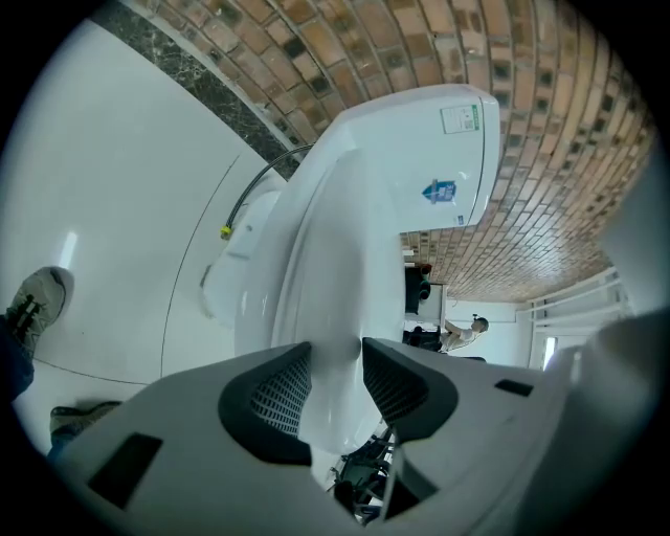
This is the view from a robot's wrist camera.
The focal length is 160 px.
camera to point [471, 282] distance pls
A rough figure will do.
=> It's about 140 centimetres away.
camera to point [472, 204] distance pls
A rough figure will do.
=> It's about 30 centimetres away.
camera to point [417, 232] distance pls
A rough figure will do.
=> It's about 84 centimetres away.
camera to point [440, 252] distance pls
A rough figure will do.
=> It's about 99 centimetres away.
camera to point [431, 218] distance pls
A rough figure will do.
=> It's about 38 centimetres away.
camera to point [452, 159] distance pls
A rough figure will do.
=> It's about 23 centimetres away.
